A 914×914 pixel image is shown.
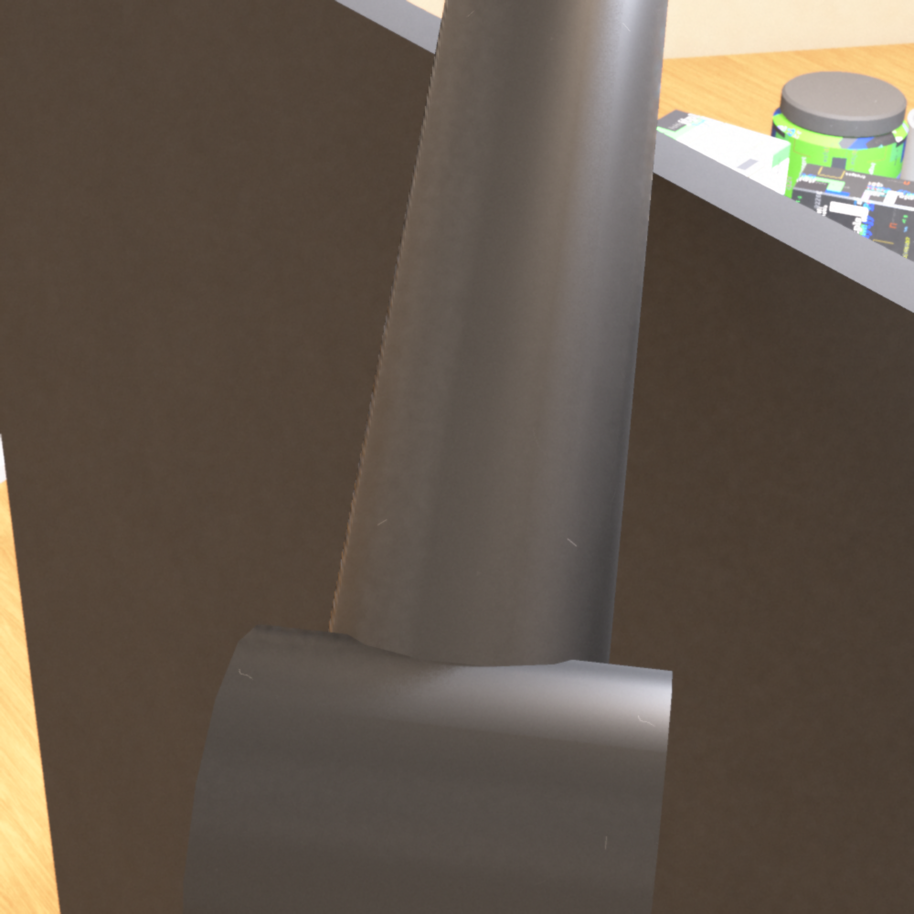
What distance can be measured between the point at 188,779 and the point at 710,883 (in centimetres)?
42.8

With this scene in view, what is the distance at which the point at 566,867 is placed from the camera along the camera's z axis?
324mm

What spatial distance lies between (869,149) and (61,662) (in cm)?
59.5

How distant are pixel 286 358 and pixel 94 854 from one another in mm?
522

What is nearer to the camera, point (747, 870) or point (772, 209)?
point (772, 209)

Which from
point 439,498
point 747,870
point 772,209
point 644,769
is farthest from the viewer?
point 747,870

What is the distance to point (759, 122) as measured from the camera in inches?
148.48

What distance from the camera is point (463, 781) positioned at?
330 millimetres

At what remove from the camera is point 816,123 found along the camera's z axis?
3.955ft

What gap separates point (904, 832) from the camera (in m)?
0.51

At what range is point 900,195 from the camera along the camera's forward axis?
103.3 cm

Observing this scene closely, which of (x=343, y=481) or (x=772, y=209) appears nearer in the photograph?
(x=772, y=209)

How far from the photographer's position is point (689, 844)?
0.60 metres

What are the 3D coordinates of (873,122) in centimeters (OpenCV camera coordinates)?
(26.5, -21.2, 120.0)

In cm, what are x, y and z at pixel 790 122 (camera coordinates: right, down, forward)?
(21.6, -21.7, 122.5)

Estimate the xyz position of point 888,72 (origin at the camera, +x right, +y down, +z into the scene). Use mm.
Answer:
(919, -818, 4015)

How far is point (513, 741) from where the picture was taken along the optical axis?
0.33 meters

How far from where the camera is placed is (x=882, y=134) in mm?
1209

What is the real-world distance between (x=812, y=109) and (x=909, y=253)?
0.677ft

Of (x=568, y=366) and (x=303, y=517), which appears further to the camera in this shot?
(x=303, y=517)

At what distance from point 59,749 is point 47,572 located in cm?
13.9

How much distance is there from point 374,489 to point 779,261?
149 mm

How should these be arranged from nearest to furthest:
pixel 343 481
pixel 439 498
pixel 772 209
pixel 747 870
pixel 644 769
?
1. pixel 644 769
2. pixel 439 498
3. pixel 772 209
4. pixel 747 870
5. pixel 343 481
